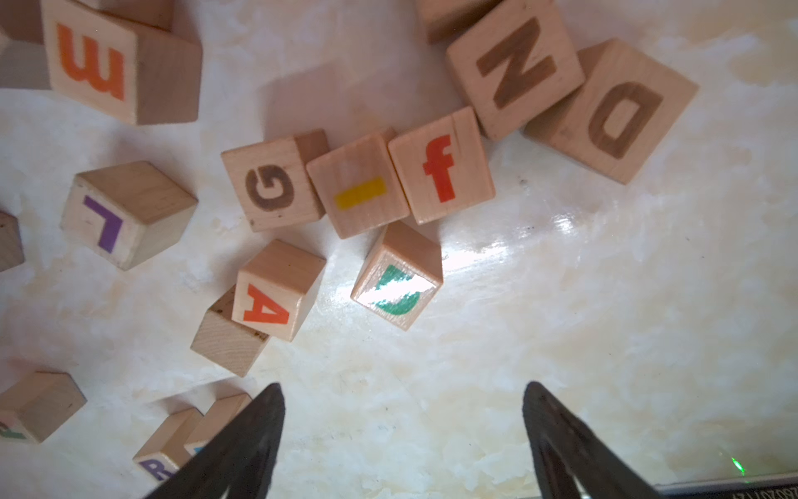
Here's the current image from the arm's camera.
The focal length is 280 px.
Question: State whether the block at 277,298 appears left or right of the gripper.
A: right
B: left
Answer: B

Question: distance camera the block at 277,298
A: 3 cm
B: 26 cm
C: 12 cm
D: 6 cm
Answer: C

